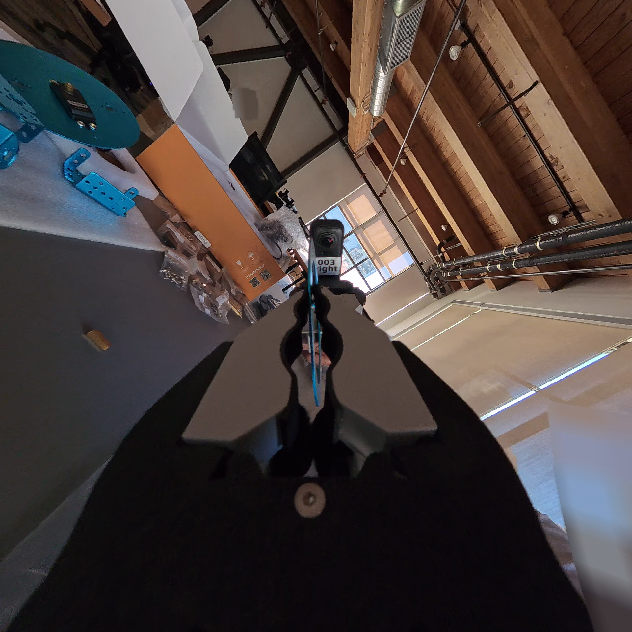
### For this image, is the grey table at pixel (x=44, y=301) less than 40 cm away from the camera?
Yes

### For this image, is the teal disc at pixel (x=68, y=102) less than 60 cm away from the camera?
Yes

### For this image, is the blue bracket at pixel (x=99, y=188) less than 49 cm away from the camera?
Yes

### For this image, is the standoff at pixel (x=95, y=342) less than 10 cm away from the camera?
No

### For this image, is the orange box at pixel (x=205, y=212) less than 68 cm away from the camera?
Yes

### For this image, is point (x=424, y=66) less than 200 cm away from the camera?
No

